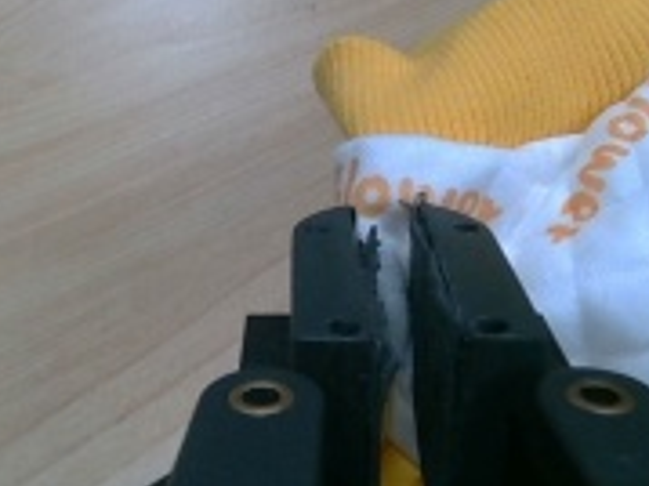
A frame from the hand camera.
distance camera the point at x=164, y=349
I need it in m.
0.207

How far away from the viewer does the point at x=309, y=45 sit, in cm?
28.4

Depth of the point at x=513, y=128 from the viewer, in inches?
4.0

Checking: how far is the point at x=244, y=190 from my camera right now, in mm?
242

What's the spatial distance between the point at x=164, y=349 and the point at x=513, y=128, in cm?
13.2

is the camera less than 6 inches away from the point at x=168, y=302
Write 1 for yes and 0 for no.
0

